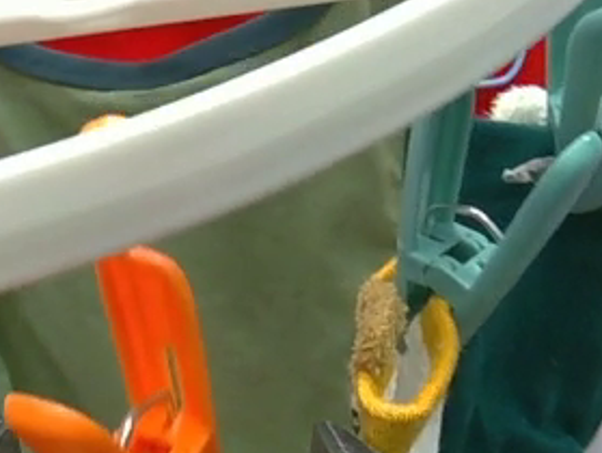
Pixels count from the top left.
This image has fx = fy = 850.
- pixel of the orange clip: 154,387
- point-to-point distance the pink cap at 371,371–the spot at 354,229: Not in view.
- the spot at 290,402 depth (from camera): 20.2 inches.
